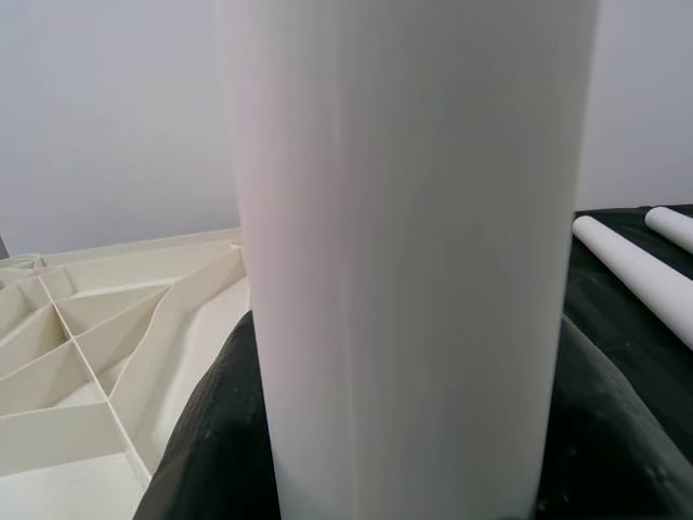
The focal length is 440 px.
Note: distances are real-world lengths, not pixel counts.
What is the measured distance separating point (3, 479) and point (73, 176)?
458 millimetres

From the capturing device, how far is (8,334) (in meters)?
0.34

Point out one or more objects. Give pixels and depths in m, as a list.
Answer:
- held leg [412, 261]: 0.052 m

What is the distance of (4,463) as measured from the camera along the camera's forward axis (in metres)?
0.23

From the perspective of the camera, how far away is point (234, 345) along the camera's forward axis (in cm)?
7.3

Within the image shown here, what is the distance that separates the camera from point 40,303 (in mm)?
391

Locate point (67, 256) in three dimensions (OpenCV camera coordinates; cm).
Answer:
(-29.8, 0.1, 46.3)

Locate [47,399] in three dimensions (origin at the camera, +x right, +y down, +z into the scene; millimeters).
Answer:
(-188, 90, 272)

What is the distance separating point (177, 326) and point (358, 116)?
33.1 centimetres

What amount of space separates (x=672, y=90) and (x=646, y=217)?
159mm

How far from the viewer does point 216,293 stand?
0.39 metres

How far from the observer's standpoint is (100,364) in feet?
1.01

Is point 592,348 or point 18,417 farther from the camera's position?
point 18,417

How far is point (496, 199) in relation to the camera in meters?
0.05

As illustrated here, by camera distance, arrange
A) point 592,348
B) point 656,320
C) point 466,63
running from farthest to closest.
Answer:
point 656,320, point 592,348, point 466,63

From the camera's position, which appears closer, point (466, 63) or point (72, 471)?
point (466, 63)

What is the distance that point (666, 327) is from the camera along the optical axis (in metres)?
0.29
